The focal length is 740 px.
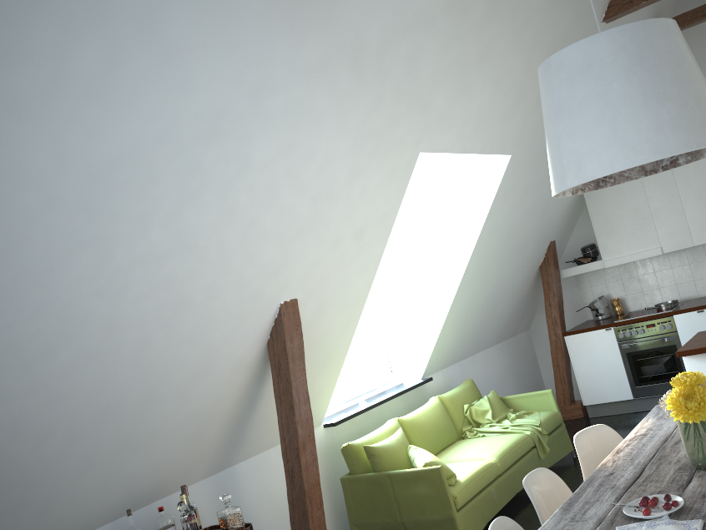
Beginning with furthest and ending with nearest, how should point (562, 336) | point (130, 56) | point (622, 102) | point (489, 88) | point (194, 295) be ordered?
point (562, 336) → point (489, 88) → point (194, 295) → point (130, 56) → point (622, 102)

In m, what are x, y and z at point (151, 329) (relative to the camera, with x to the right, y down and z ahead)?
(-0.96, 0.31, 3.57)

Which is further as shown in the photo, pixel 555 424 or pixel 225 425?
pixel 555 424

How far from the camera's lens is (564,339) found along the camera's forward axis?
7.80 m

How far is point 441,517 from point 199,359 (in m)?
1.95

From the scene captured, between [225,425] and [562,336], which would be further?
[562,336]

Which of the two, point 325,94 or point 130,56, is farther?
point 325,94

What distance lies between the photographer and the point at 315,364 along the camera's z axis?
4.99 meters

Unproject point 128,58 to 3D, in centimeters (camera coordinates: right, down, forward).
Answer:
(-84, -77, 277)

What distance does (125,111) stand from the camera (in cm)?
287

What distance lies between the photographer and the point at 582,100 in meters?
2.64

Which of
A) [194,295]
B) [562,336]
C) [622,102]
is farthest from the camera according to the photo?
[562,336]

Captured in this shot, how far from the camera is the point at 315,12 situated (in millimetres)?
3418

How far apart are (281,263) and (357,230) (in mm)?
665

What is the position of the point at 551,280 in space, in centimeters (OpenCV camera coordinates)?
(209, 16, 776)

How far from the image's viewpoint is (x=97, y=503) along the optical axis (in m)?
3.88

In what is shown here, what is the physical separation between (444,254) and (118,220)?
372cm

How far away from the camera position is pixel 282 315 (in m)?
4.32

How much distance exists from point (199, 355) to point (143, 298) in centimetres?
64

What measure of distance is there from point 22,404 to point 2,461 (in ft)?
0.95

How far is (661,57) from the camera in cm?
257

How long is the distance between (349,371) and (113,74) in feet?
82.4

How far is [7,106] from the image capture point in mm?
2501
